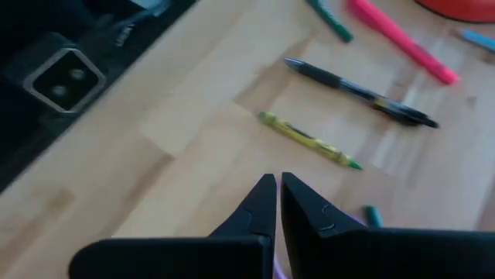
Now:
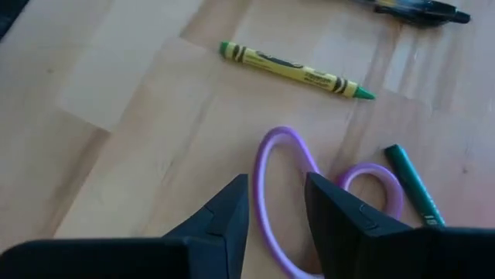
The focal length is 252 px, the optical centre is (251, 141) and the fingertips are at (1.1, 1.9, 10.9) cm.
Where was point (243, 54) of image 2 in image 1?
[276, 123]
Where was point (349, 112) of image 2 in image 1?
[342, 176]
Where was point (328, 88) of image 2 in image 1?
[330, 157]
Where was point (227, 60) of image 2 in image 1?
[263, 124]
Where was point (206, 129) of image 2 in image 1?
[239, 169]
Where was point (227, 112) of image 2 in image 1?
[256, 160]
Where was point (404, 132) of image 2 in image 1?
[381, 198]
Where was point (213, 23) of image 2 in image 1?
[258, 96]
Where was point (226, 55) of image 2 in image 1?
[263, 121]
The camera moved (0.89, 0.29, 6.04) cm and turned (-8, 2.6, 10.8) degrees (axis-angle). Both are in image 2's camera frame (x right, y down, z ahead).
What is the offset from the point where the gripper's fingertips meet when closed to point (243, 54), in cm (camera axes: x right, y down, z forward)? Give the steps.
Match in image 1: (276, 123)
Lens distortion: small
Corrected for the turn = (276, 123) rotated by (8, -2.6, -10.8) degrees = (258, 84)
Parallax in y = 84 − 54 = 30 px
Pixels from centre = 84 − 141 = -57 px
Depth = (focal length × move down − pixels from centre × move ahead) ÷ parallax = (252 × 0.29 − (-57) × 6.04) ÷ 30 = (73.08 − (-344.28)) ÷ 30 = 417.36 ÷ 30 = 13.9 cm
Right of the camera = (x − centre x) × depth ÷ focal length = (243 − 251) × 13.9 ÷ 252 = -0.4 cm
Down from the camera = (y − centre y) × depth ÷ focal length = (54 − 141) × 13.9 ÷ 252 = -4.8 cm
From the fingertips = (right, down, depth) − fingertips = (-0.4, -4.8, 13.9) − (1.1, 1.9, 10.9) = (-1.5, -6.7, 3.0) cm
Between the fingers? no
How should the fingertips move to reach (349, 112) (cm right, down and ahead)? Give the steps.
Match in image 1: (342, 176)
Lens distortion: small
Corrected for the turn = (342, 176) rotated by (8, -2.6, -10.8) degrees = (330, 124)
Parallax in x = 330 − 349 = -19 px
Pixels from centre = 330 − 251 = 79 px
Depth = (focal length × move right − pixels from centre × move ahead) ÷ parallax = (252 × 0.89 − 79 × 6.04) ÷ (-19) = (224.28 − 477.16) ÷ (-19) = -252.88 ÷ (-19) = 13.3 cm
Right of the camera = (x − centre x) × depth ÷ focal length = (349 − 251) × 13.3 ÷ 252 = 5.2 cm
Down from the camera = (y − centre y) × depth ÷ focal length = (112 − 141) × 13.3 ÷ 252 = -1.5 cm
From the fingertips = (right, down, depth) − fingertips = (5.2, -1.5, 13.3) − (1.1, 1.9, 10.9) = (4.1, -3.4, 2.4) cm
Between the fingers? no
